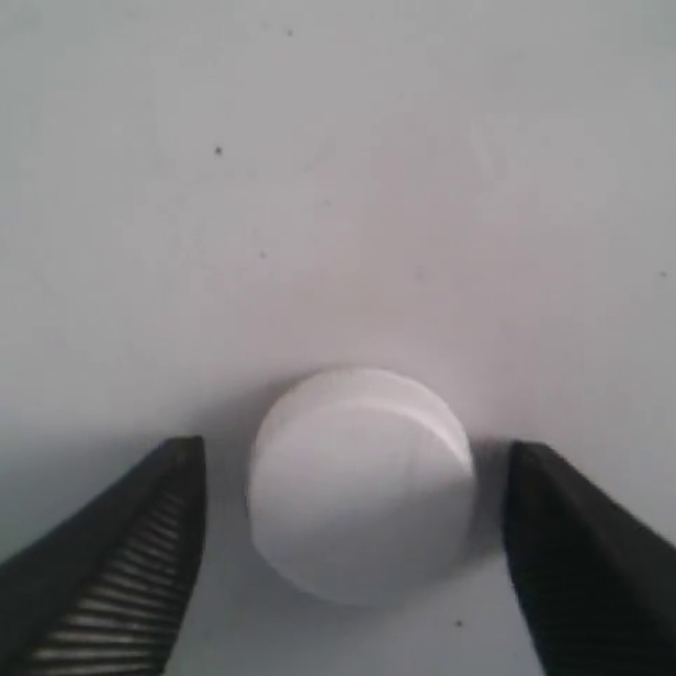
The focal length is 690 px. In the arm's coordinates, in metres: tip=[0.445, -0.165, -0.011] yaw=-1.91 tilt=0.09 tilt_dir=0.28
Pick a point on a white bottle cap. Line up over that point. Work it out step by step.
White bottle cap: at (359, 486)
Spot straight below the gripper: (366, 491)
Offset right in the picture ≈ 0.000 m
Offset up in the picture ≈ 0.007 m
Picture right, in the arm's axes = (cos(yaw), sin(yaw)) = (cos(-1.91), sin(-1.91)) = (-0.333, -0.943)
Picture up, in the arm's axes = (-sin(yaw), cos(yaw)) = (0.943, -0.333)
Move = offset right × picture right + offset up × picture up = 0.000 × (-0.333, -0.943) + 0.007 × (0.943, -0.333) = (0.007, -0.002) m
Target = tip + move = (0.445, -0.165) + (0.007, -0.002) = (0.452, -0.167) m
Distance to move = √(0.007² + (-0.002)²) = 0.007 m
Lined up before the move (within 0.02 m)? 0.007 < 0.02, so yes
